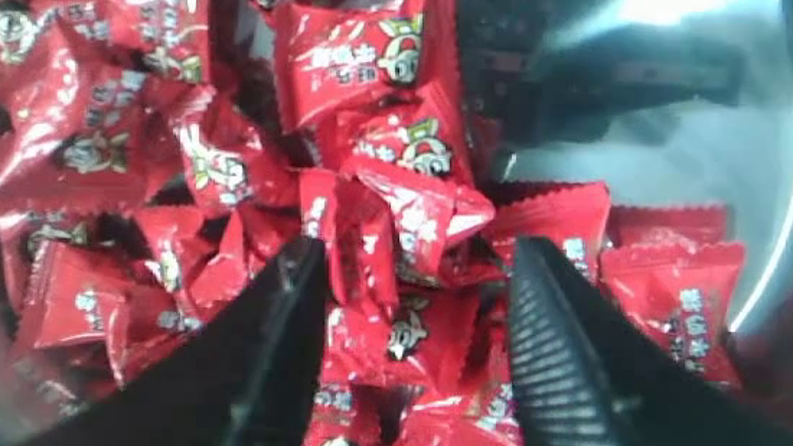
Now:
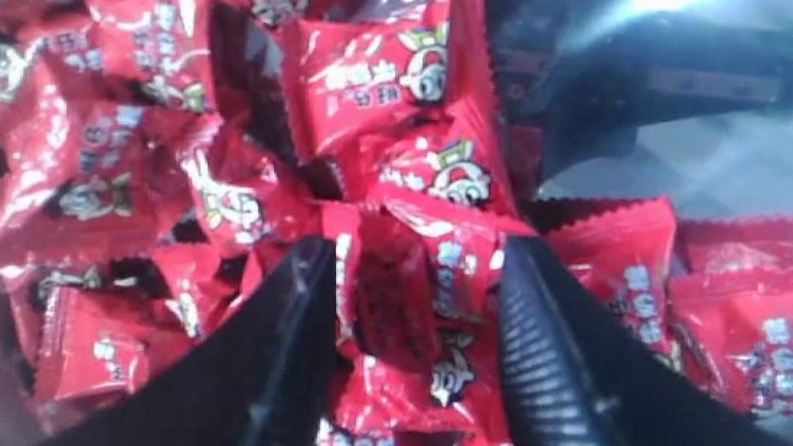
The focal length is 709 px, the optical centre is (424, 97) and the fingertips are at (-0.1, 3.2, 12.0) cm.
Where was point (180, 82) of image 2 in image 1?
[180, 54]
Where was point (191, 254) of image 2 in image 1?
[175, 216]
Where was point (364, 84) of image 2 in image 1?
[345, 64]
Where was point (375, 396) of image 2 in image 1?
[336, 351]
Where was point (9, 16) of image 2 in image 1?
out of view
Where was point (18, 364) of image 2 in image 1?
[1, 313]
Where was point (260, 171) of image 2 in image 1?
[246, 138]
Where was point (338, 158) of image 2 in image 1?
[317, 131]
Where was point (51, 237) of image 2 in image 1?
[51, 186]
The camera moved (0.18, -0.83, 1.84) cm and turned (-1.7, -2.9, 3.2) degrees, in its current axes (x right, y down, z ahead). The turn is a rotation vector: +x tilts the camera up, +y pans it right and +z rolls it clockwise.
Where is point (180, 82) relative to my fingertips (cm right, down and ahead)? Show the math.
In image 1: (180, 54)
Lens distortion: small
Corrected for the turn = (180, 54) rotated by (1.7, 2.9, -3.2) degrees = (216, 46)
Shift in x = 216 - 180 = 36 px
Pixels from centre = 216 - 424 = -208 px
Depth = (focal length · move right - pixels from centre · move ahead) / shift = (709 · 0.18 - (-208) · 1.84) / 36 = (127.62 - (-382.72)) / 36 = 510.34 / 36 = 14.2 cm
Right of the camera = (x - centre x) · depth / focal length = (180 - 424) · 14.2 / 709 = -4.9 cm
Down from the camera = (y - centre y) · depth / focal length = (82 - 97) · 14.2 / 709 = -0.3 cm
From the fingertips = (right, down, depth) - fingertips = (-4.9, -0.3, 14.2) - (-0.1, 3.2, 12.0) = (-4.8, -3.5, 2.2) cm
Between the fingers? no
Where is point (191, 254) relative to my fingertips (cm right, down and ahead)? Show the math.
In image 1: (175, 216)
Lens distortion: small
Corrected for the turn = (175, 216) rotated by (1.7, 2.9, -3.2) degrees = (222, 205)
Shift in y = 205 - 254 = -49 px
Pixels from centre = 205 - 97 = 108 px
Depth = (focal length · move down - pixels from centre · move ahead) / shift = (709 · (-0.83) - 108 · 1.84) / (-49) = (-588.47 - 198.72) / (-49) = -787.19 / (-49) = 16.1 cm
Right of the camera = (x - centre x) · depth / focal length = (191 - 424) · 16.1 / 709 = -5.3 cm
Down from the camera = (y - centre y) · depth / focal length = (254 - 97) · 16.1 / 709 = 3.6 cm
From the fingertips = (right, down, depth) - fingertips = (-5.3, 3.6, 16.1) - (-0.1, 3.2, 12.0) = (-5.2, 0.4, 4.1) cm
Between the fingers? no
